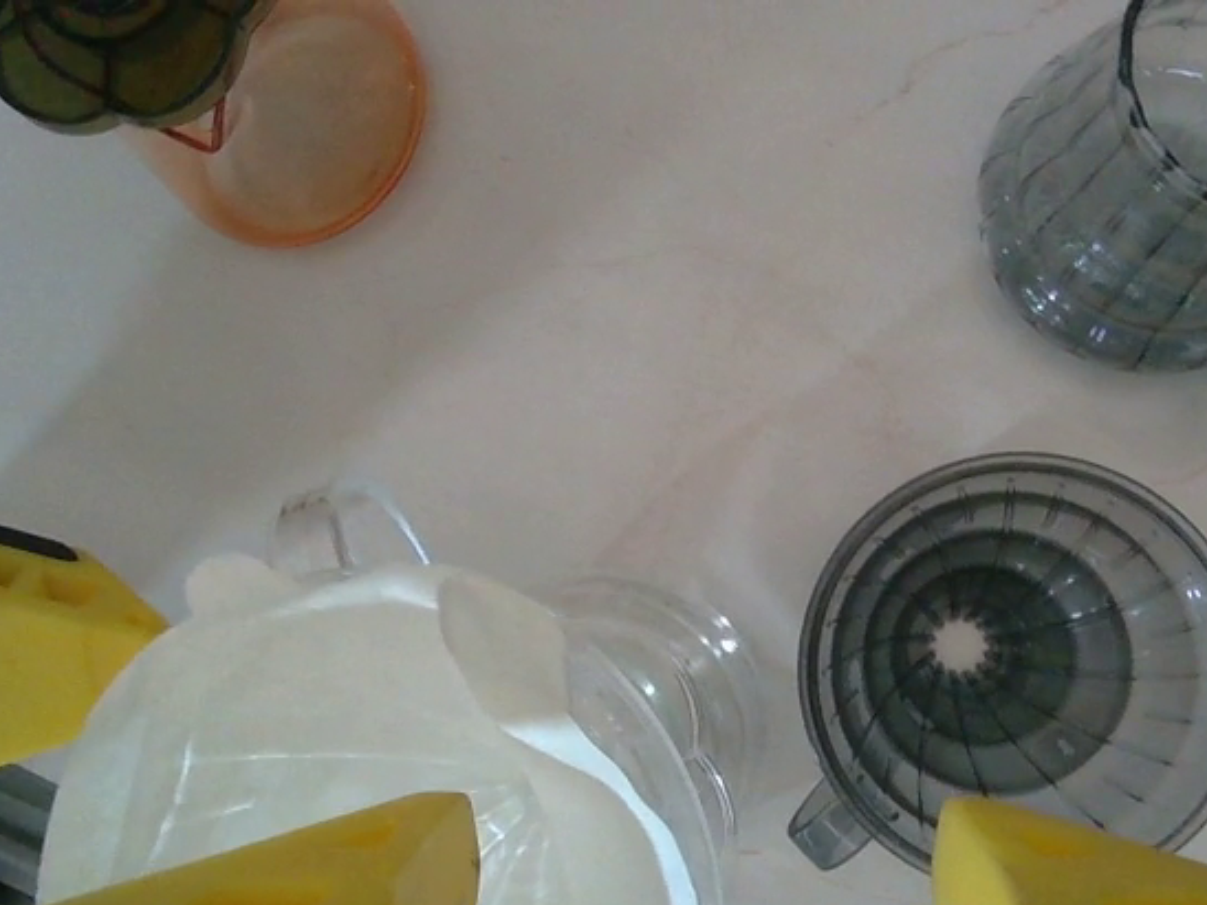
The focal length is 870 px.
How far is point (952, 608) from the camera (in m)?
0.280
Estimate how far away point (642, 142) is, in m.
0.310
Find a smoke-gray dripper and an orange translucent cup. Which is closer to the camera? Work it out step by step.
Smoke-gray dripper: at (1025, 650), depth ≈ 26.9 cm
Orange translucent cup: at (311, 111), depth ≈ 32.5 cm
Depths: 26.9 < 32.5
Answer: smoke-gray dripper
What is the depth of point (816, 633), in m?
0.213
